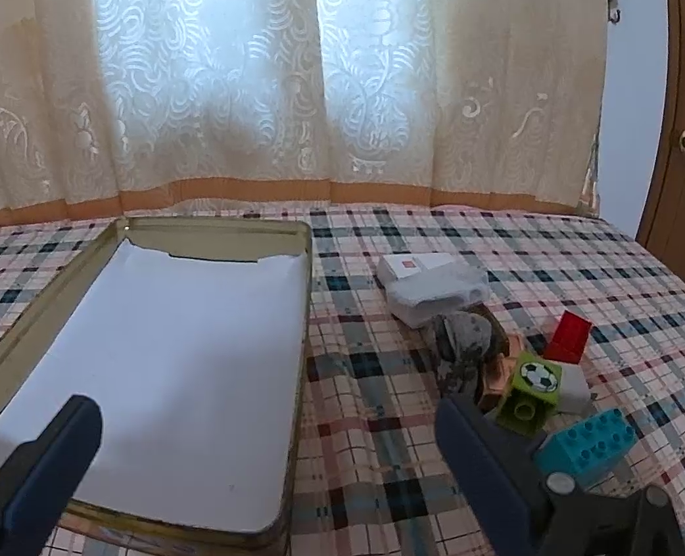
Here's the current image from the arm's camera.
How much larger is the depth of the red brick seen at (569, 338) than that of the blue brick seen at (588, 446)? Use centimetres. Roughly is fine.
12 centimetres
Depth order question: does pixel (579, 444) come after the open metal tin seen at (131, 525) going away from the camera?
yes
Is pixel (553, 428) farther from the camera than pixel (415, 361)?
no
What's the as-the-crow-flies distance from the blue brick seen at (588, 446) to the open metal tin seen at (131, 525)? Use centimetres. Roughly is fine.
24 centimetres
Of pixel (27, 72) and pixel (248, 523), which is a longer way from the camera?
pixel (27, 72)
